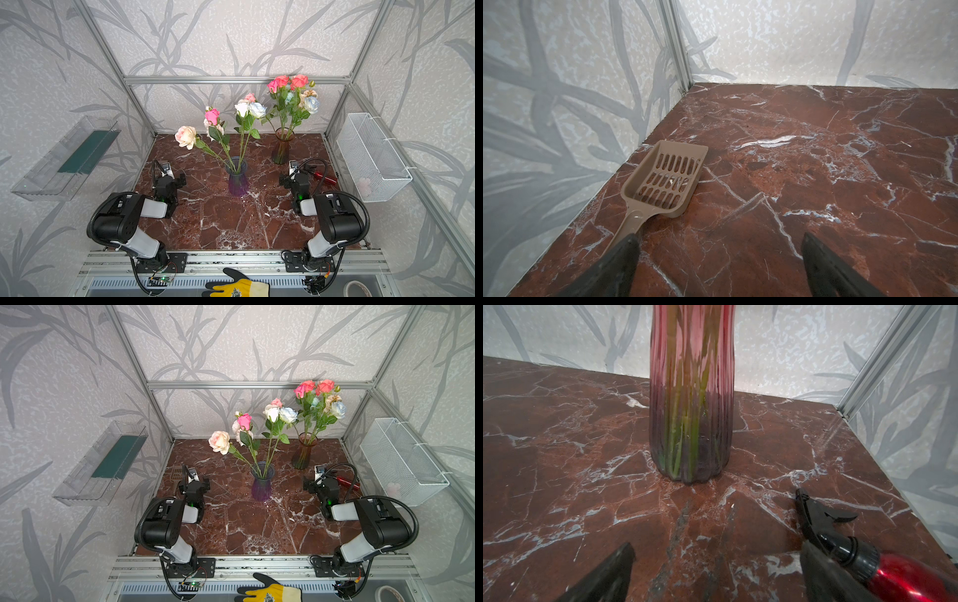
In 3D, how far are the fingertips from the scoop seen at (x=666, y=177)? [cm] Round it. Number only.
16
